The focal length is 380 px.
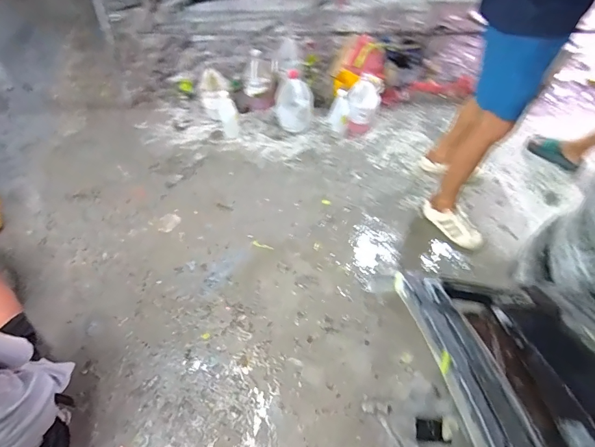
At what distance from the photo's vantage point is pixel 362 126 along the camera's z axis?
1.928 metres

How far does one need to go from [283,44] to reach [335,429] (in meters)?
1.859

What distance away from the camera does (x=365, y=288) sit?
5.200ft

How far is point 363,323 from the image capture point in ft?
4.923

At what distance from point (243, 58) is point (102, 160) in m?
0.966

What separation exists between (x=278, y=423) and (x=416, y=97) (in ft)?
5.907

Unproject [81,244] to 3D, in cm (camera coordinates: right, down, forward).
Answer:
(-94.6, 9.2, 167.4)

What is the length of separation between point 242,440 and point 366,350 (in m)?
0.529

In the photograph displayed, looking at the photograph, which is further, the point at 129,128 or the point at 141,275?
the point at 129,128

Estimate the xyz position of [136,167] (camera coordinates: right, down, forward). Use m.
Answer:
(-0.798, -0.275, 1.890)

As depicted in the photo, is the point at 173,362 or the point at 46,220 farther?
the point at 46,220

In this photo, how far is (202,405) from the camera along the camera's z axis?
4.372ft

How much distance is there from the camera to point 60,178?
5.973 ft

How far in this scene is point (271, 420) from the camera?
130.6cm

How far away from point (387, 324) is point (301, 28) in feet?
5.556

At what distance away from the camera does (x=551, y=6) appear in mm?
1109

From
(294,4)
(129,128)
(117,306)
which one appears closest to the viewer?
(117,306)

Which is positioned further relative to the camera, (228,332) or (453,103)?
(453,103)

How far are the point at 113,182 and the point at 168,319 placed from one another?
0.762 m

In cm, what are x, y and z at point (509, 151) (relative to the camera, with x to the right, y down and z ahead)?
(107.3, -36.7, 193.5)

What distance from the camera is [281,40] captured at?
2125 millimetres

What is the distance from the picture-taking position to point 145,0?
7.998 feet

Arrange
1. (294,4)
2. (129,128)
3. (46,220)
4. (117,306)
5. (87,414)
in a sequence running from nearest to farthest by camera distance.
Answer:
1. (87,414)
2. (117,306)
3. (46,220)
4. (129,128)
5. (294,4)
